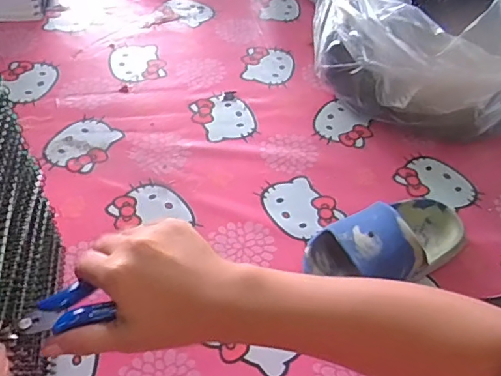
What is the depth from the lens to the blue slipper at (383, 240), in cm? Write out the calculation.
Edges: (309, 240), (464, 240)
Actual size across the line of sight ≈ 14.7 cm
Size in the image = 464 − 309 = 155 px
Focal length ≈ 500 px
Distance = focal length × actual size ÷ size in the image = 500 × 14.7 ÷ 155 = 47.4 cm
